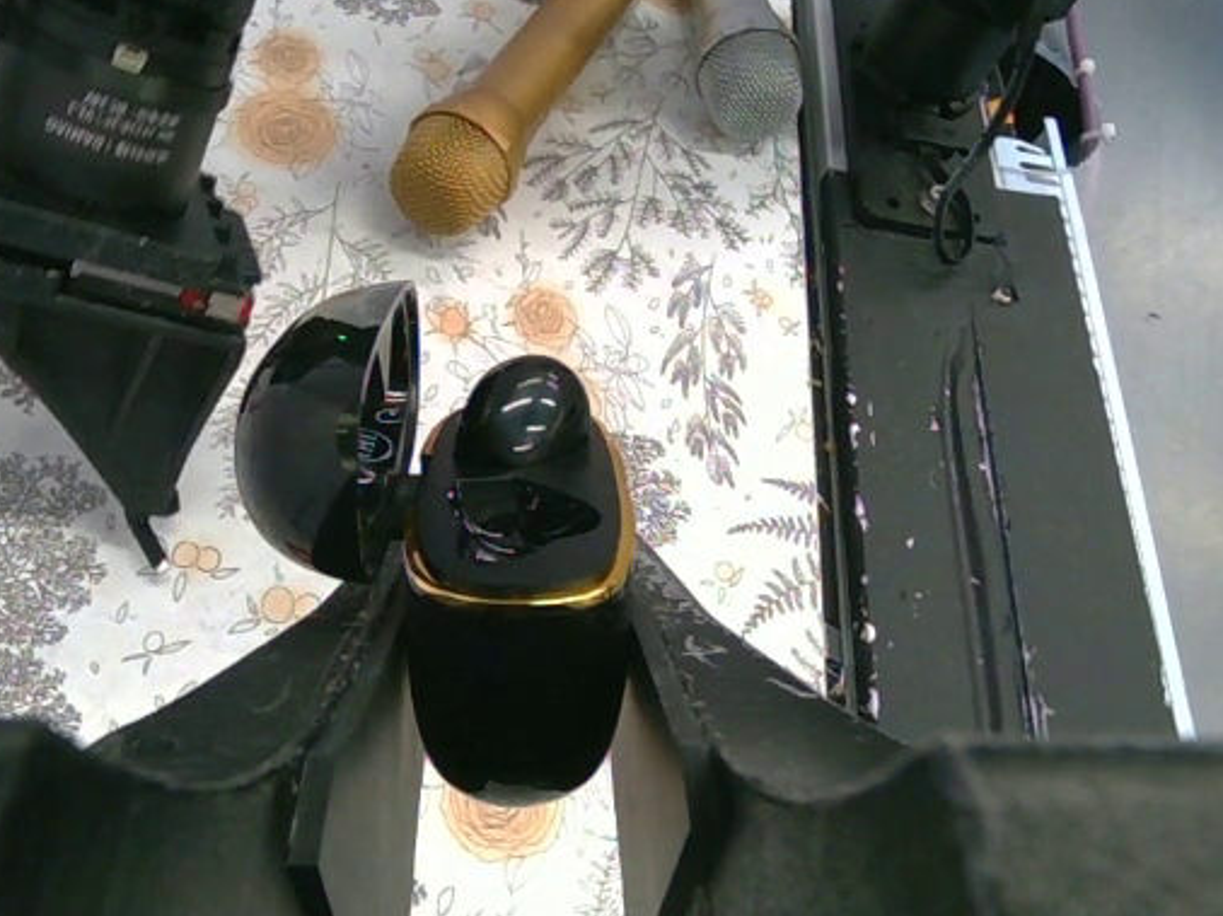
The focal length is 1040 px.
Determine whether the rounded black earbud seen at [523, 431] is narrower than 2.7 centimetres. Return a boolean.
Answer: True
